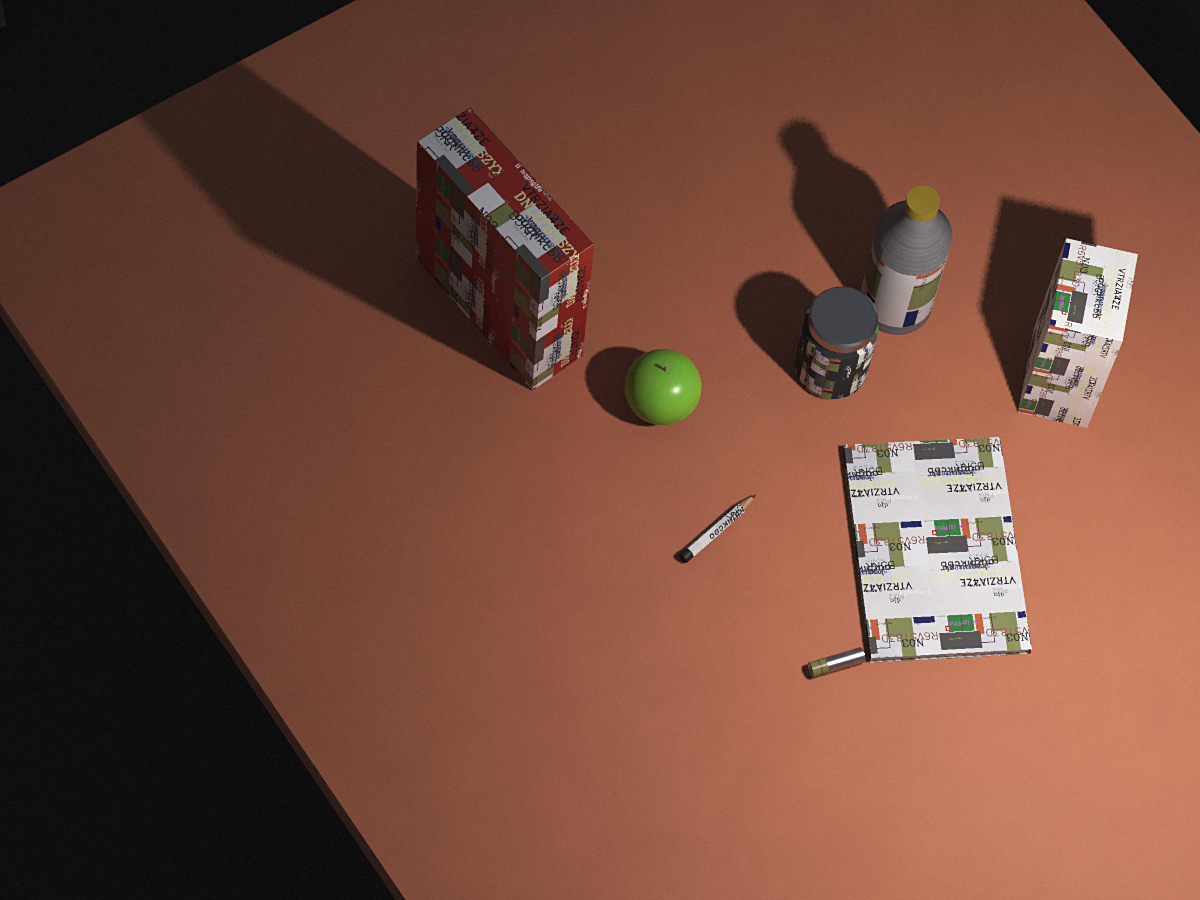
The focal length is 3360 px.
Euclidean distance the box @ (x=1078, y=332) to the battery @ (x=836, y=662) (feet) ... 1.2
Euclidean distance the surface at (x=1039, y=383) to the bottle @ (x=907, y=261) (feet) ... 0.6
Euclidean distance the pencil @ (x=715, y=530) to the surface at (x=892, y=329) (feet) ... 0.9
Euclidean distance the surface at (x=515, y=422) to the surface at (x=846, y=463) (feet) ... 1.0
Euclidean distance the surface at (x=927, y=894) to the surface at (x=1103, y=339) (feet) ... 1.7
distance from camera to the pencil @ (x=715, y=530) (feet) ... 10.0
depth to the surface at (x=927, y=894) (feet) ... 9.5
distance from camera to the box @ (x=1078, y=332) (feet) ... 9.7
